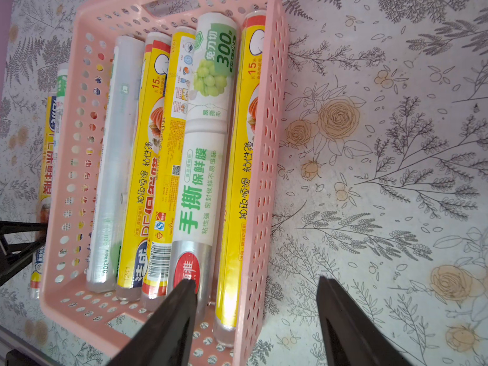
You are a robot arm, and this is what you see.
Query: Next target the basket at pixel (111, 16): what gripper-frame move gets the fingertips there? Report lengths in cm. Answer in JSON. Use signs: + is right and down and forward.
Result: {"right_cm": -17.5, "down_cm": -13.0, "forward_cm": 24.4}
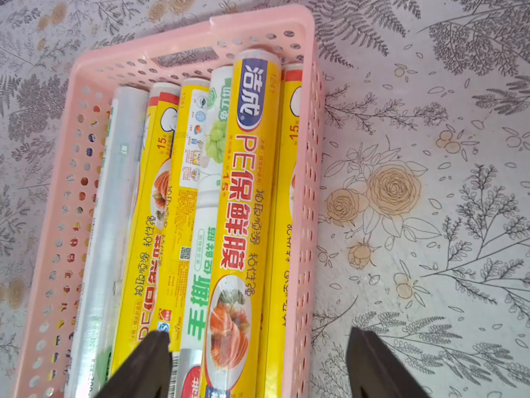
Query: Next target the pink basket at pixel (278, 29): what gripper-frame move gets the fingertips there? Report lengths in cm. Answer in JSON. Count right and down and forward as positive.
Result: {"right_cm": 1.5, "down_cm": -7.7, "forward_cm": 19.0}
